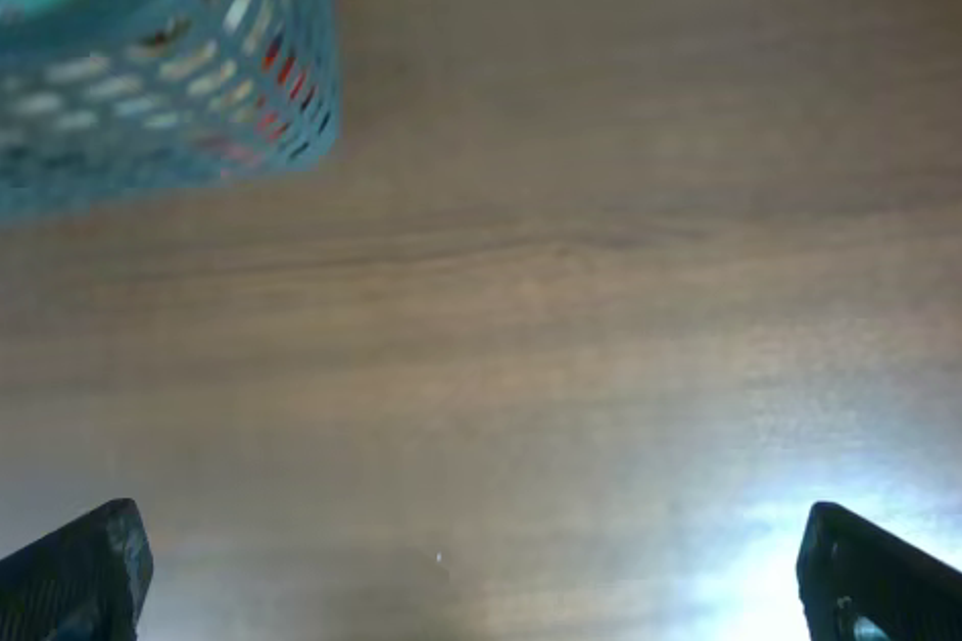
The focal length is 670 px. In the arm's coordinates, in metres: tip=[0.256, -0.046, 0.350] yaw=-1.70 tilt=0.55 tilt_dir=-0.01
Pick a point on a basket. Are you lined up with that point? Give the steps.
Basket: at (152, 90)
Where the gripper would land: (519, 403)
Offset right in the image ~ -0.152 m
Offset up in the image ~ 0.141 m
Image right, in the arm's axes = (cos(yaw), sin(yaw)) = (cos(-1.70), sin(-1.70)) = (-0.129, -0.992)
Image up, in the arm's axes = (-sin(yaw), cos(yaw)) = (0.992, -0.129)
Move = offset right * image right + offset up * image up = -0.152 * (-0.129, -0.992) + 0.141 * (0.992, -0.129) = (0.159, 0.133) m
Goal = tip + move = (0.256, -0.046) + (0.159, 0.133) = (0.415, 0.087) m
Length of the move = sqrt(0.159**2 + 0.133**2) = 0.207 m
Lined up (within 0.02 m)? 0.207 >= 0.02, so no
